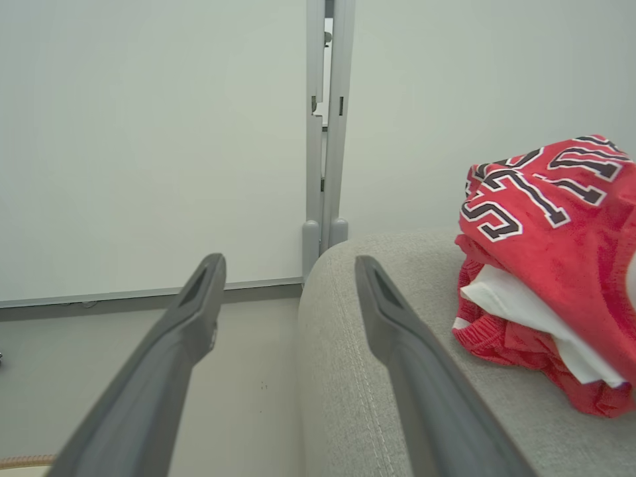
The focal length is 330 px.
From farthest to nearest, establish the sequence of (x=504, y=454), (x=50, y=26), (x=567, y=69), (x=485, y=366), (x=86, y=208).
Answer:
(x=567, y=69) > (x=86, y=208) > (x=50, y=26) > (x=485, y=366) > (x=504, y=454)

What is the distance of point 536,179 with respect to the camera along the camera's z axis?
0.827 ft

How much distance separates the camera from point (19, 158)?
0.556m

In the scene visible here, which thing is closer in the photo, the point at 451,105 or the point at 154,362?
the point at 154,362

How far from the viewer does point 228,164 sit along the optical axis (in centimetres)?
65.6

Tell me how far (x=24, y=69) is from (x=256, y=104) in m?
0.414

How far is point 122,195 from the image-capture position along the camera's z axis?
63.5cm

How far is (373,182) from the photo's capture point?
743 millimetres

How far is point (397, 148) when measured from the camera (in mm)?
715

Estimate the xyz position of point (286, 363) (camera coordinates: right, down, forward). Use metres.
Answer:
(-0.066, 0.266, 0.684)

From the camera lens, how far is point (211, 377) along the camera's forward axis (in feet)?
2.108

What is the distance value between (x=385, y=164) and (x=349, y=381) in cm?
53.4

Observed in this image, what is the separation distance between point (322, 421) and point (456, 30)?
691mm

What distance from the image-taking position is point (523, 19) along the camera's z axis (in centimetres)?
63.5

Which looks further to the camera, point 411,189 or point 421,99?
point 411,189

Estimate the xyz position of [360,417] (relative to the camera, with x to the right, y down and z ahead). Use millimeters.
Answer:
(34, 144, 263)

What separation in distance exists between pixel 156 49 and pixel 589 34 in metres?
0.836

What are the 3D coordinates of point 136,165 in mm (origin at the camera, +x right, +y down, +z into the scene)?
(-364, -148, 615)

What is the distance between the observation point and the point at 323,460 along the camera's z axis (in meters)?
0.278

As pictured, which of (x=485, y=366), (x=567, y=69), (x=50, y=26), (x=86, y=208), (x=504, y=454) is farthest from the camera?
(x=567, y=69)

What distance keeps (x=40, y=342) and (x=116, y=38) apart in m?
0.693

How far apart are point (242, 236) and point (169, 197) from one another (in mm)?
181
